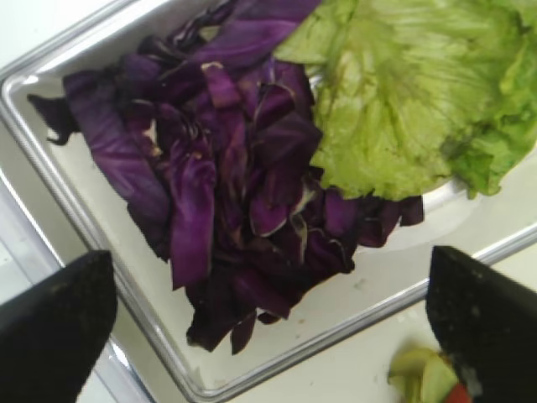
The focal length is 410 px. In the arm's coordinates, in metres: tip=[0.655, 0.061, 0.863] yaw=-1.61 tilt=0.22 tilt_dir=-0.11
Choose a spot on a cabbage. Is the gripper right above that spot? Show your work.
Cabbage: at (227, 209)
Where the gripper would land: (269, 232)
Offset right in the image ≈ -0.016 m
Offset up in the image ≈ 0.011 m
Image right, in the arm's axes = (cos(yaw), sin(yaw)) = (cos(-1.61), sin(-1.61)) = (-0.039, -0.999)
Image up, in the arm's axes = (-sin(yaw), cos(yaw)) = (0.999, -0.039)
Move = offset right × image right + offset up × image up = -0.016 × (-0.039, -0.999) + 0.011 × (0.999, -0.039) = (0.012, 0.016) m
Target = tip + move = (0.655, 0.061) + (0.012, 0.016) = (0.667, 0.077) m
Length of the move = √(0.012² + 0.016²) = 0.02000 m
Lined up (within 0.02 m)? 0.02000 ≥ 0.02, so no
